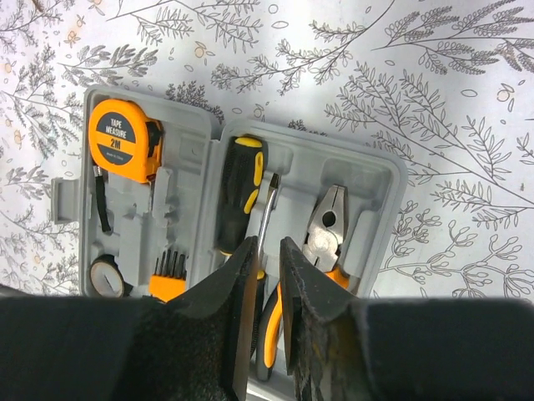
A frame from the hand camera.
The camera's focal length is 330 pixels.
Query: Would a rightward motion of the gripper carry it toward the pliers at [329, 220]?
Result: yep
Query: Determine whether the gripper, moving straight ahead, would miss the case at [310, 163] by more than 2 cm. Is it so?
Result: yep
